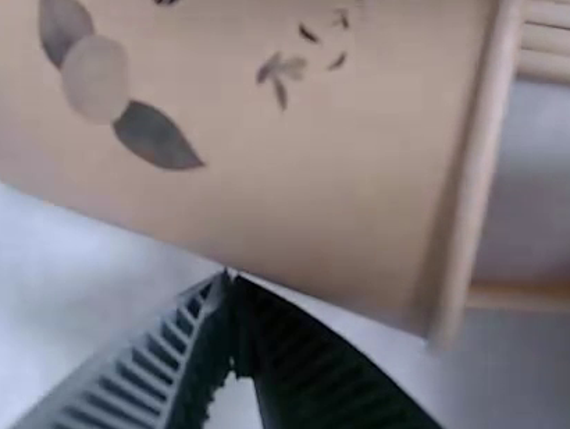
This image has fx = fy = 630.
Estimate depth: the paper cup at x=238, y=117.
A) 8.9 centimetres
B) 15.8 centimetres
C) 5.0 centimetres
A
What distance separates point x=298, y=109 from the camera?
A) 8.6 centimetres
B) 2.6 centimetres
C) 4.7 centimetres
A
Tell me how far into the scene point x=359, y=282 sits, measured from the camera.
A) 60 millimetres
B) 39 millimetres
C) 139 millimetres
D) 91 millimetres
D
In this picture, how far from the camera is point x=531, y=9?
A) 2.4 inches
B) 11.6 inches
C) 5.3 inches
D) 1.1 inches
C
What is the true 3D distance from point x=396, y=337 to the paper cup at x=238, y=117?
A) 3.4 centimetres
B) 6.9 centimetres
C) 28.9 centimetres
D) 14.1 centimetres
B
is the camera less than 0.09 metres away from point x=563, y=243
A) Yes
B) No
B
